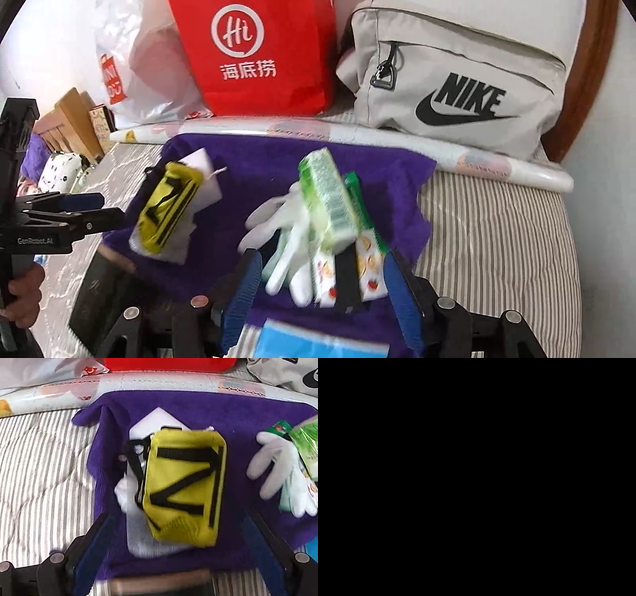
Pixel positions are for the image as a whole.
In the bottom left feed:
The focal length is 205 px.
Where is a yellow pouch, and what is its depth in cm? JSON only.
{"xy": [183, 488], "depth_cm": 17.9}
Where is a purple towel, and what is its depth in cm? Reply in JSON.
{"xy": [236, 411], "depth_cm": 28.3}
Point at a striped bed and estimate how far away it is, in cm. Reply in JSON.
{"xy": [16, 477], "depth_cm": 19.8}
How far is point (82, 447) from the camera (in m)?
0.23
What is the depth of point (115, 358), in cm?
28.5
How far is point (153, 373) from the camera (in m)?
0.27
